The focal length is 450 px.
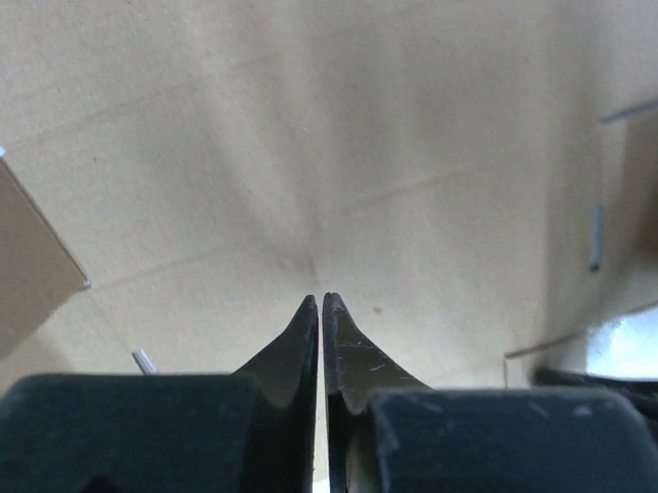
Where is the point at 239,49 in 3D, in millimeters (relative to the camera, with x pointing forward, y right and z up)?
(121, -25, 54)

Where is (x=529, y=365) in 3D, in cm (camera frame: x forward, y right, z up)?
(19.1, 8.6, -5.1)

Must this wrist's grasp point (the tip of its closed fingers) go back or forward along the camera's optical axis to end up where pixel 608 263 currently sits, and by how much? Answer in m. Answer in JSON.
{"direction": "forward", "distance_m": 0.019}

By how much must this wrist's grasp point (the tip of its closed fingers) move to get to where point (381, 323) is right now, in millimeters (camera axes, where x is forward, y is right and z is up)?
(18, 22, -9)

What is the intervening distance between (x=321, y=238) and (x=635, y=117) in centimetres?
10.8

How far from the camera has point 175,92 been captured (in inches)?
4.88

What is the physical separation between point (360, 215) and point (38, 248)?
0.337 feet

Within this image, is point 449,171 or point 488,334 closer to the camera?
point 449,171

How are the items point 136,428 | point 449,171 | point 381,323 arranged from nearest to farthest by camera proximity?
point 136,428, point 449,171, point 381,323

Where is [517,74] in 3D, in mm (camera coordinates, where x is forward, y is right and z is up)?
(131, 56, 51)

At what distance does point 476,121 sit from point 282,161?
6.1 cm

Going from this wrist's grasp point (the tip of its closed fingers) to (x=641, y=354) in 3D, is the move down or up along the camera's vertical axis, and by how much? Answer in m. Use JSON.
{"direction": "down", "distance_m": 0.029}

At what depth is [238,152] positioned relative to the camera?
0.443 feet

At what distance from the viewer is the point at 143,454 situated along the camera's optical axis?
0.030 metres

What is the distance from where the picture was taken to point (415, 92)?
12.9 cm

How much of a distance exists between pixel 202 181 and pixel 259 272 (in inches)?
1.47

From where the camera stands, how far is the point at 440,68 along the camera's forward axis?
12.7 cm

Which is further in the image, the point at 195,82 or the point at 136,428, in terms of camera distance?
the point at 195,82

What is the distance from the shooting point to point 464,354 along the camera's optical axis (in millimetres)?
182

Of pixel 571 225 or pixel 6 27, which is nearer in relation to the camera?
pixel 6 27

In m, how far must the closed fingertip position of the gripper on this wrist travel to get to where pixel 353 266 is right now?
0.017

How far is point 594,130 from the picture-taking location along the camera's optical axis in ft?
0.464

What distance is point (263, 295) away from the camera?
0.522ft

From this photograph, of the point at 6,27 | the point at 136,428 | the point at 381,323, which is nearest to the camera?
the point at 136,428

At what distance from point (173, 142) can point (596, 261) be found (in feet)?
0.512

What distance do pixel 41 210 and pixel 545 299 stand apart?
0.590 ft

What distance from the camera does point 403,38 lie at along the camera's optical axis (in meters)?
0.123
